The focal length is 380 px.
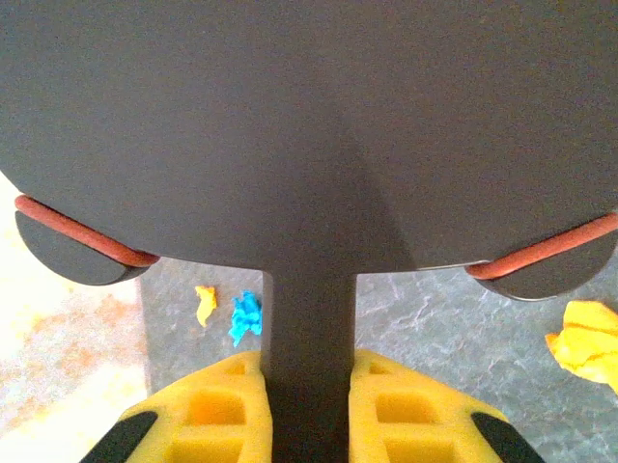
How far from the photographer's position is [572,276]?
7.2 cm

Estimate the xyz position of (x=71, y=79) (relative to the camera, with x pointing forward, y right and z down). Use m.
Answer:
(0.064, -0.041, -0.025)

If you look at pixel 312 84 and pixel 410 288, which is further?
pixel 410 288

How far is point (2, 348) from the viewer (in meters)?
0.561

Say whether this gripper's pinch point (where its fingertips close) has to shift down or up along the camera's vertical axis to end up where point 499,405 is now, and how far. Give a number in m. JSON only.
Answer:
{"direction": "down", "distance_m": 0.081}

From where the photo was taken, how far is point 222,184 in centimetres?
6.9

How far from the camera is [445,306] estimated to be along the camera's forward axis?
0.270 meters

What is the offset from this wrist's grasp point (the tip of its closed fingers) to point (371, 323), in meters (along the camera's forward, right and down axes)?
(0.223, 0.048, 0.045)

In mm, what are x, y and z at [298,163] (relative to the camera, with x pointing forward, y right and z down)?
(67, -2, -11)

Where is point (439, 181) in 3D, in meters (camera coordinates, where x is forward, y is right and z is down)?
(0.066, 0.022, -0.008)

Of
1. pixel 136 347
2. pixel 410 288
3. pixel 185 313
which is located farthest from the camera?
pixel 136 347

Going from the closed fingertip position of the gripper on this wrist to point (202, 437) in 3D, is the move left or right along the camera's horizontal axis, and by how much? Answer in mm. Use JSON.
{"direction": "left", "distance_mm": 18}

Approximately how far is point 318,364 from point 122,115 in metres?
0.060

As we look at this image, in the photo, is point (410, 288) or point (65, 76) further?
point (410, 288)

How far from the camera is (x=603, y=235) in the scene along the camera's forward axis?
69 millimetres

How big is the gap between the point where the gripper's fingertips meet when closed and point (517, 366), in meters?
0.200

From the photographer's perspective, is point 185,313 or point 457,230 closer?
point 457,230

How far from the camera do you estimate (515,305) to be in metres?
0.238

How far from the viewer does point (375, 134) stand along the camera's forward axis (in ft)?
0.207

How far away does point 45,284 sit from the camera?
61.6 centimetres

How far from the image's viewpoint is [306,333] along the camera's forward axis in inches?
3.03

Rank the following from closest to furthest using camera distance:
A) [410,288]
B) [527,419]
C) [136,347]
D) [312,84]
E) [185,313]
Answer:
1. [312,84]
2. [527,419]
3. [410,288]
4. [185,313]
5. [136,347]

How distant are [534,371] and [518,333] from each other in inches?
0.95

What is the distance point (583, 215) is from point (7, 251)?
74.6 centimetres

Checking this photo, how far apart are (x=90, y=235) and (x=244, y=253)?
0.104 feet

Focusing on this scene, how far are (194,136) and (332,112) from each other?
0.024 meters

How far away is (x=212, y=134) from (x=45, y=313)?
701 mm
